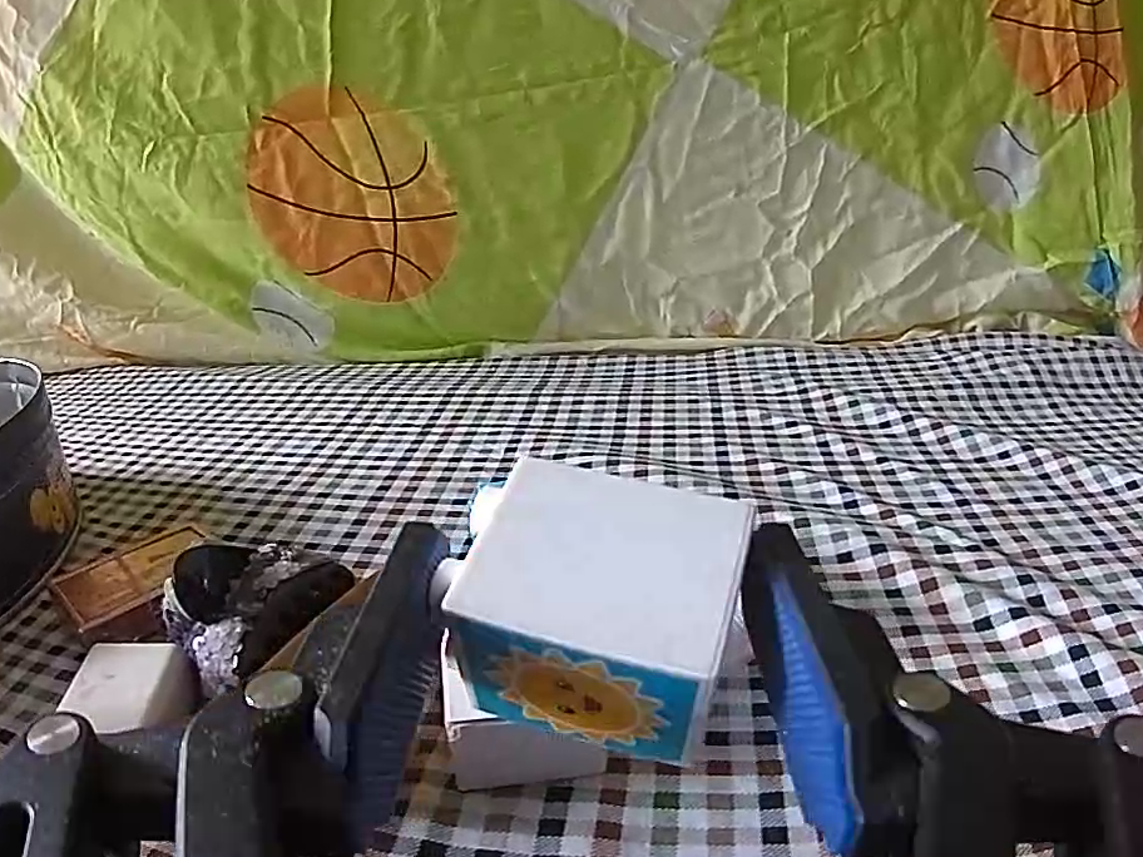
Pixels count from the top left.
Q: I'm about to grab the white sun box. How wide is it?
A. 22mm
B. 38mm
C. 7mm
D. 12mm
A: B
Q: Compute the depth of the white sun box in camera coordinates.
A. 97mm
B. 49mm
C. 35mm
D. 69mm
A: A
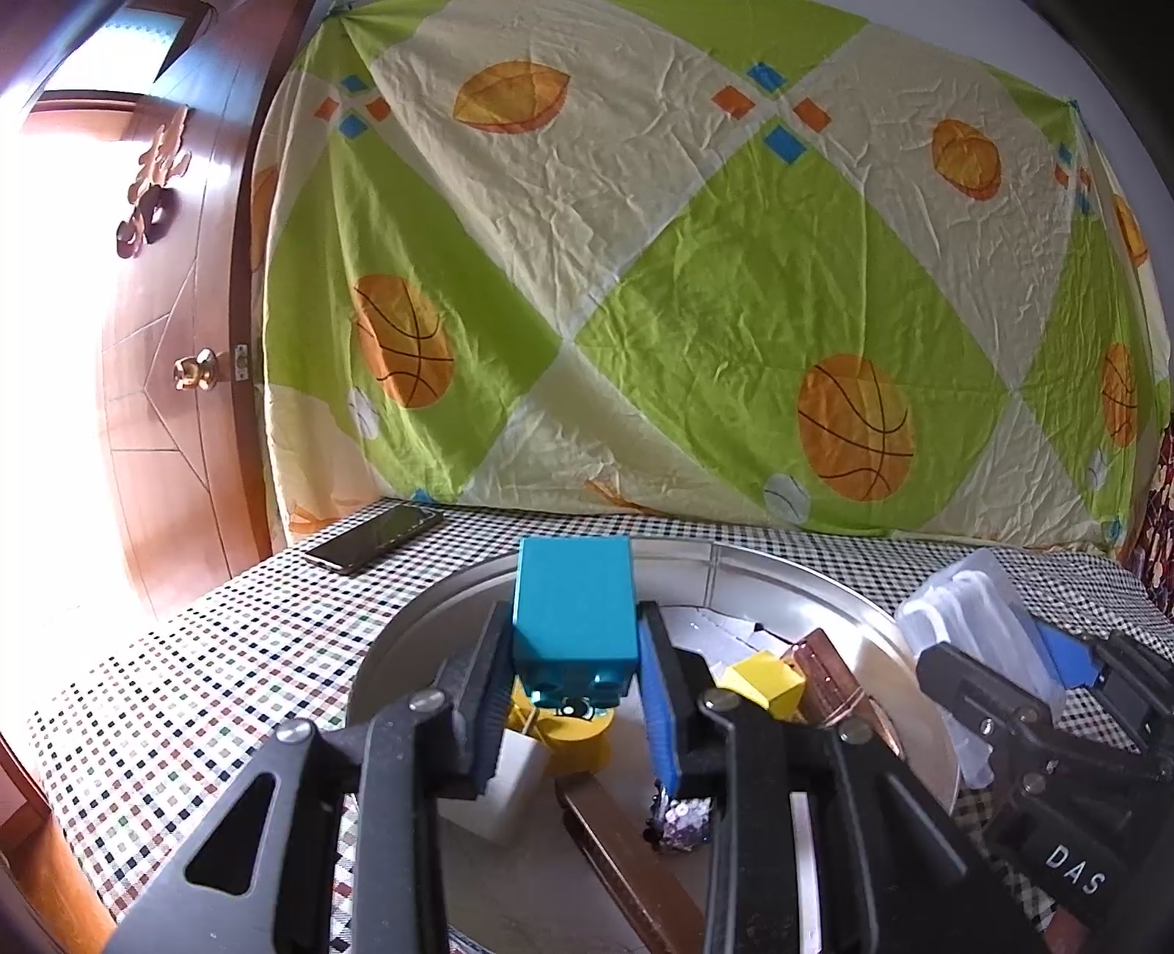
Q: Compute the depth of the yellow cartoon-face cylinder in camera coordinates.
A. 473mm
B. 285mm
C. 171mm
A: C
